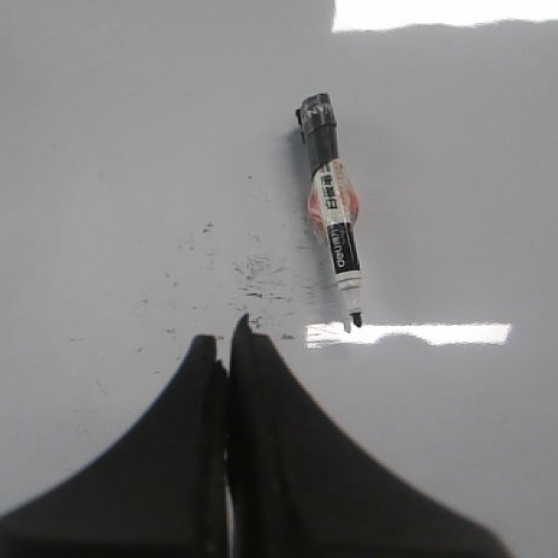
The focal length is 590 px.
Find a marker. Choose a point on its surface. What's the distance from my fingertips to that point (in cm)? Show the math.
Where the fingertips would meet: at (232, 414), depth ≈ 11.6 cm
Marker: at (333, 202), depth ≈ 33.6 cm
Ahead = object depth − fingertip depth = 33.6 − 11.6 = 22.0 cm
Right of the fingertips ≈ 5.7 cm
Down from the fingertips ≈ -5.7 cm
Straight-line distance = √(ahead² + right² + down²) = √(22.0² + 5.7² + (-5.7)²) = 23.4 cm
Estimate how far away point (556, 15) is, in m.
0.376
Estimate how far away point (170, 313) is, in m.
0.353
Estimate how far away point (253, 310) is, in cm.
35.2
